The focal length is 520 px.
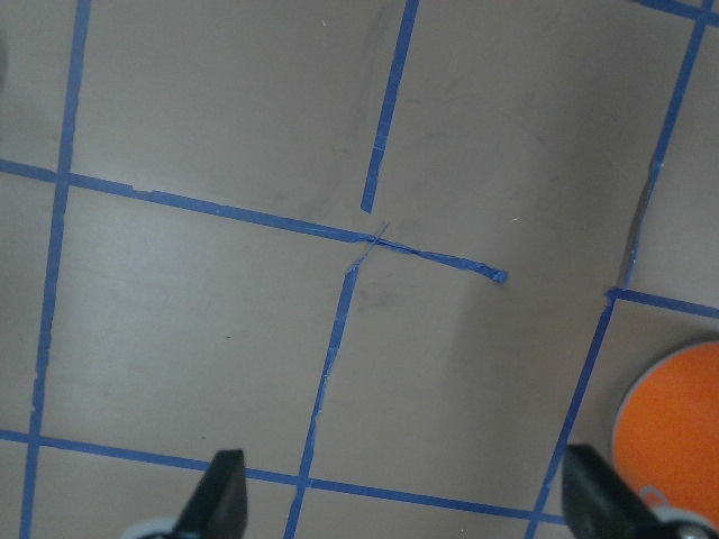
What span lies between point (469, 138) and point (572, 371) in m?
0.238

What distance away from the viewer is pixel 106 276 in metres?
0.442

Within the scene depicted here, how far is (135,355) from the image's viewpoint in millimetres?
460

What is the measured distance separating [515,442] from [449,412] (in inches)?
2.89

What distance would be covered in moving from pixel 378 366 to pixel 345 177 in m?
0.172

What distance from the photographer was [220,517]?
121 mm

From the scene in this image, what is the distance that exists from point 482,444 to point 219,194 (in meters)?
0.335

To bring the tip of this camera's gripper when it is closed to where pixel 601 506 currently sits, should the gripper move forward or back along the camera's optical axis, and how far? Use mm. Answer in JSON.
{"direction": "back", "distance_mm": 39}

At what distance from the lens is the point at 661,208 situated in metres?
0.460

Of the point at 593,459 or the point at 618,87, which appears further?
the point at 618,87

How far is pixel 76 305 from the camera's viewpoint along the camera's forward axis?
446mm

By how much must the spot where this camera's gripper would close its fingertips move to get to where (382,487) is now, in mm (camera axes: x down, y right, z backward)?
(153, 8, -345)

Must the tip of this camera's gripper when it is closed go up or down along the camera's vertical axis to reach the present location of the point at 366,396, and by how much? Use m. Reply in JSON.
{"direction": "down", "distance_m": 0.060}

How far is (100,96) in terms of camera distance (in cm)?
40.8

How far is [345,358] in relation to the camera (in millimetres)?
472

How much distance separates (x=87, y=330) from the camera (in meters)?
0.452

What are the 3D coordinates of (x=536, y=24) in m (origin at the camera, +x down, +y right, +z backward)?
(-0.197, 0.140, -0.418)

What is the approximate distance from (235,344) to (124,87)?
228mm

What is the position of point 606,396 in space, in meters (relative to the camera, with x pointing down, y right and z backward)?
(0.122, 0.234, -0.499)

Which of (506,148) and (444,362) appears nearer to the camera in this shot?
(506,148)

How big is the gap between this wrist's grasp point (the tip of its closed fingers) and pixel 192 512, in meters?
0.068

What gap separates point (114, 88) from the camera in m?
0.408

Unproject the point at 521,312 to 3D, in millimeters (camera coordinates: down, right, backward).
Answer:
(39, 145, -474)

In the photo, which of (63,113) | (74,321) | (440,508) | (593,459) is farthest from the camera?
(440,508)

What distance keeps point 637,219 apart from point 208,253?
37.5 centimetres

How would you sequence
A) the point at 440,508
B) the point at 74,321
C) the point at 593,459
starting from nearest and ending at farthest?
the point at 593,459, the point at 74,321, the point at 440,508

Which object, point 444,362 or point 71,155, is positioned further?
point 444,362
